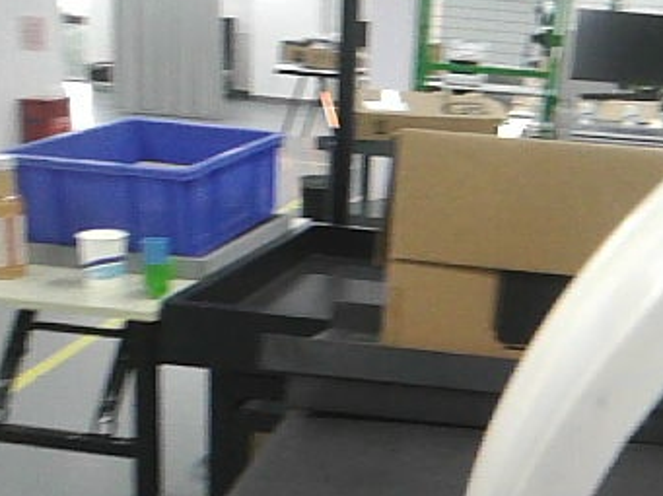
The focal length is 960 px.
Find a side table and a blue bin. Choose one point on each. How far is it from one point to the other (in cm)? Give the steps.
Side table: pixel (43, 286), depth ≈ 144.4 cm
Blue bin: pixel (148, 179), depth ≈ 150.3 cm
Offset across the image ≈ 21.8 cm
Depth offset = 150.3 - 144.4 = 5.9 cm
Total distance = √(offset across the image² + depth offset²) = √(21.8² + 5.9²) = 22.6 cm
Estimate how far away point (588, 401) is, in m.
0.079
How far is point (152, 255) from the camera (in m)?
1.402
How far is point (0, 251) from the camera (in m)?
1.452
